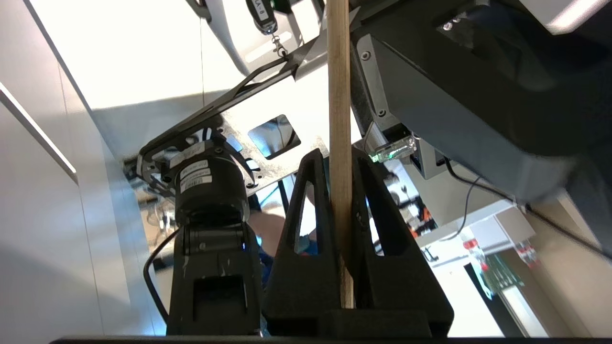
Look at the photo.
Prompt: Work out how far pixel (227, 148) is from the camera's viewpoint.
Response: ~38.6cm

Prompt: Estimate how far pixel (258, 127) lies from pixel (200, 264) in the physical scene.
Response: ~18.0cm

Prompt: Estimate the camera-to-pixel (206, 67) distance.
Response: ~107.7cm

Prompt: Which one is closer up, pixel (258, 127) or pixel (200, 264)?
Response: pixel (200, 264)

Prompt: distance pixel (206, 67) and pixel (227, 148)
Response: ~80.9cm

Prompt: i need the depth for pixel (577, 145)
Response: ~18.4cm

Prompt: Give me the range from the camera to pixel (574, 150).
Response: ~18.3cm

